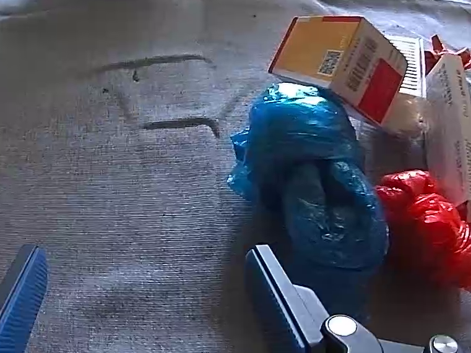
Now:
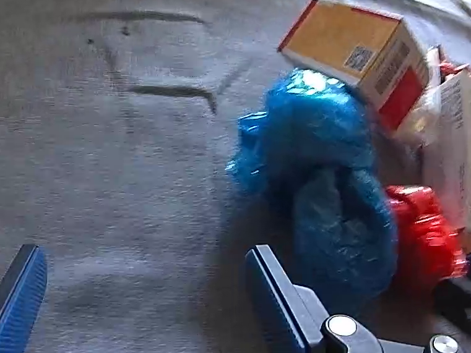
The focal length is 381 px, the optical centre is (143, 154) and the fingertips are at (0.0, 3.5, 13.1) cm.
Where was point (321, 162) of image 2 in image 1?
[298, 160]
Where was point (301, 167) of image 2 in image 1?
[281, 167]
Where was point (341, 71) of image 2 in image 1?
[316, 77]
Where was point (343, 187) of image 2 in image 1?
[325, 179]
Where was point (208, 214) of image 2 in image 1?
[216, 225]
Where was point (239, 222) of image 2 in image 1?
[246, 229]
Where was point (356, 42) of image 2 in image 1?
[327, 48]
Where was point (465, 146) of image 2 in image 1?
[458, 123]
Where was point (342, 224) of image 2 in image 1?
[327, 212]
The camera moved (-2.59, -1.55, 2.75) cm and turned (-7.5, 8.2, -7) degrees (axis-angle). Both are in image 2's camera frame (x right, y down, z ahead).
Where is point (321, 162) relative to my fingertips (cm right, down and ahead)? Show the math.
Match in image 1: (298, 160)
Lens distortion: significant, but it mostly cancels in the depth
Corrected for the turn = (298, 160) rotated by (7.5, -8.2, 7) degrees = (239, 126)
Parallax in x = 239 - 321 = -82 px
Pixels from centre = 239 - 143 = 96 px
Depth = (focal length * move right - pixels from centre * move ahead) / parallax = (381 * (-2.59) - 96 * 2.75) / (-82) = (-986.79 - 264) / (-82) = -1250.79 / (-82) = 15.3 cm
Right of the camera: about 7.8 cm
Down from the camera: about 0.4 cm
From the fingertips = (right, down, depth) - fingertips = (7.8, 0.4, 15.3) - (0.0, 3.5, 13.1) = (7.8, -3.1, 2.2) cm
Between the fingers? no
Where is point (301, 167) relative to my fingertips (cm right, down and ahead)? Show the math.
Match in image 1: (281, 167)
Lens distortion: significant, but it mostly cancels in the depth
Corrected for the turn = (281, 167) rotated by (7.5, -8.2, 7) degrees = (223, 130)
Parallax in x = 223 - 301 = -78 px
Pixels from centre = 223 - 143 = 80 px
Depth = (focal length * move right - pixels from centre * move ahead) / parallax = (381 * (-2.59) - 80 * 2.75) / (-78) = (-986.79 - 220) / (-78) = -1206.79 / (-78) = 15.5 cm
Right of the camera: about 6.9 cm
Down from the camera: about 0.6 cm
From the fingertips = (right, down, depth) - fingertips = (6.9, 0.6, 15.5) - (0.0, 3.5, 13.1) = (6.9, -2.9, 2.4) cm
Between the fingers? no
